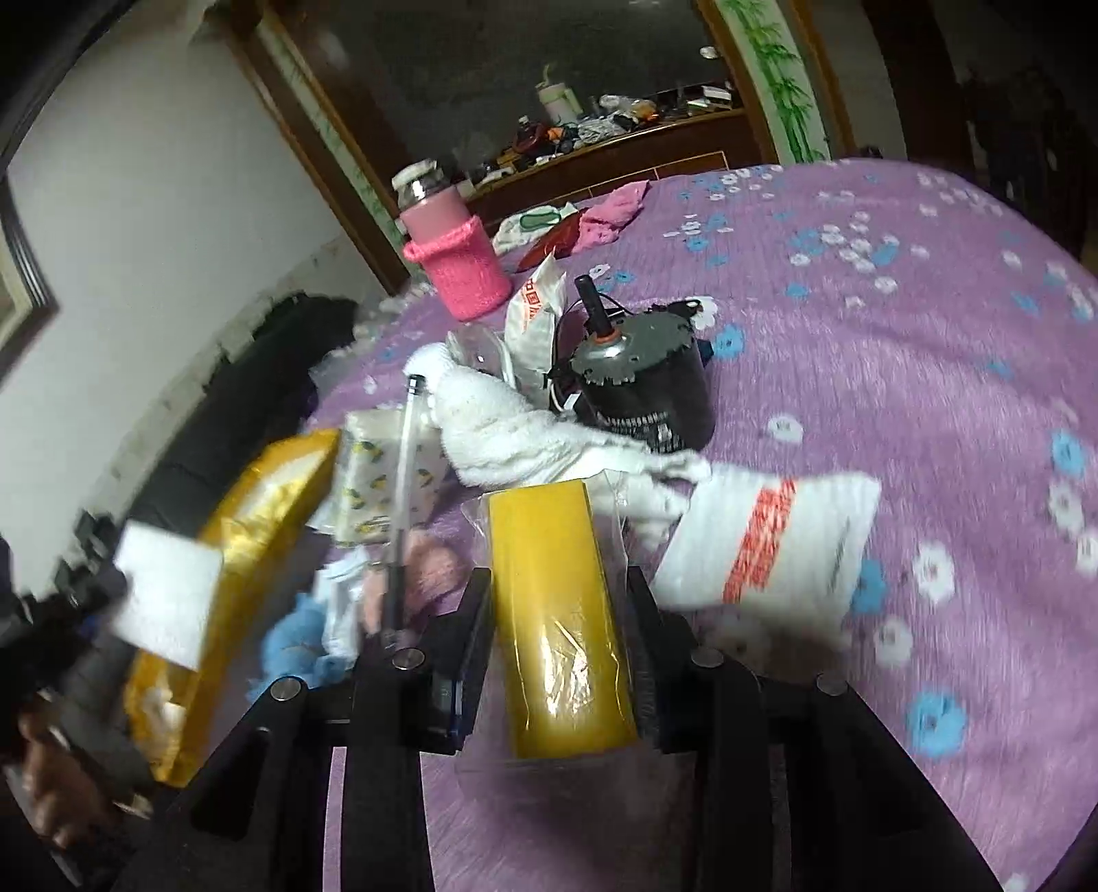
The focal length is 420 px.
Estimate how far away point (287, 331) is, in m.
1.143
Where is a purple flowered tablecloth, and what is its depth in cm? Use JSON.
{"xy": [893, 344], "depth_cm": 17.1}
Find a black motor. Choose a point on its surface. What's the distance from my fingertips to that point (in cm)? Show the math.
Where the fingertips would meet: pixel (558, 581), depth ≈ 12.9 cm
Black motor: pixel (646, 385), depth ≈ 16.2 cm
Ahead = object depth - fingertip depth = 16.2 - 12.9 = 3.3 cm
Right of the fingertips ≈ 3.5 cm
Down from the fingertips ≈ -6.8 cm
Straight-line distance = √(ahead² + right² + down²) = √(3.3² + 3.5² + (-6.8)²) = 8.3 cm
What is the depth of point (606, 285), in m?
0.350
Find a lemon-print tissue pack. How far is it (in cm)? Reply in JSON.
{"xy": [378, 481], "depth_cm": 18.5}
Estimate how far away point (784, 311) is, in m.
0.226
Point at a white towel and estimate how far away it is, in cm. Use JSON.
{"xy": [522, 440], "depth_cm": 15.9}
